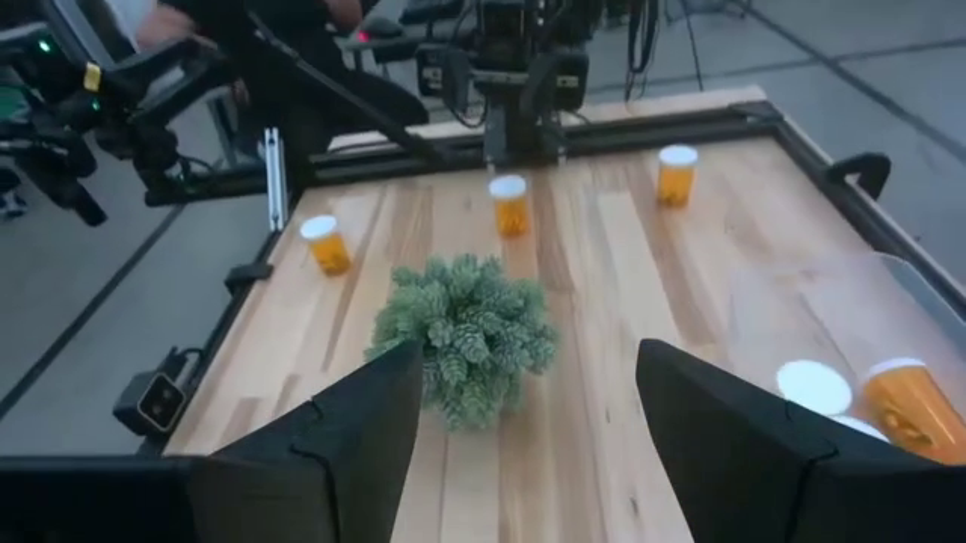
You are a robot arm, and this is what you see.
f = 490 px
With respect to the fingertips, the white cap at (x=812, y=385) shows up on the right side of the frame.
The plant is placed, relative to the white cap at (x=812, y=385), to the left in this shot.
